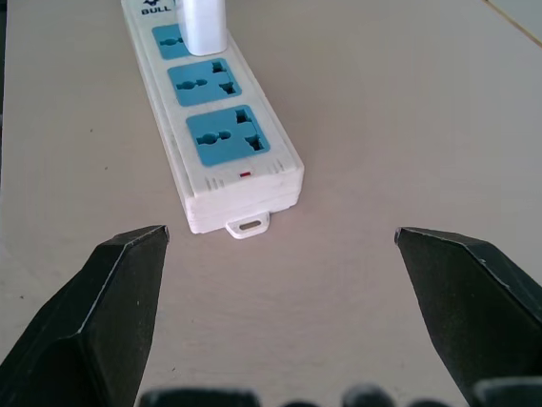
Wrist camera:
What's farther from the viewpoint: point 58,253 or point 350,166?
Point 350,166.
What's the depth of point 441,220 in this frame?
About 206 millimeters.
Answer this for the image: point 4,218 closer to the camera than point 457,244?
No.
